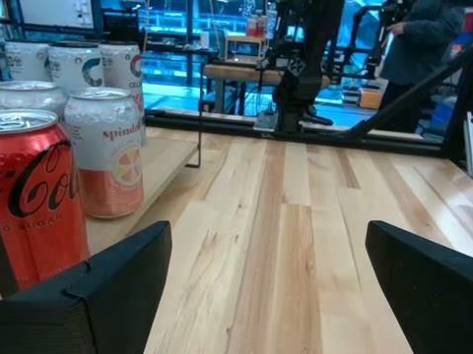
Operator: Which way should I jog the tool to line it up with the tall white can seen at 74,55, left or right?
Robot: Left
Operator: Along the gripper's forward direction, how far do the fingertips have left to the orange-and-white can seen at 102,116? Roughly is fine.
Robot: 0.18 m
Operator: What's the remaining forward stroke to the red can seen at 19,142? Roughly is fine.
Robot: 0.09 m
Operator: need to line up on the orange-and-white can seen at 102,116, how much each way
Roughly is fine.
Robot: Left 0.13 m, then up 0.01 m
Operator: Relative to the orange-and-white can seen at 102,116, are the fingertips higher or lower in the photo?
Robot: Lower
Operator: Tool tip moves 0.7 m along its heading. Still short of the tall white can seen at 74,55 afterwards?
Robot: No
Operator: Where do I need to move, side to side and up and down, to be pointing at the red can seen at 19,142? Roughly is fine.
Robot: Left 0.14 m, then up 0.01 m
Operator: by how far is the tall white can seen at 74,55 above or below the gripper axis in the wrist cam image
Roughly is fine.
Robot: Up 0.07 m
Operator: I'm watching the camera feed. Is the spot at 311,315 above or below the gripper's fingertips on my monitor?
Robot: Below
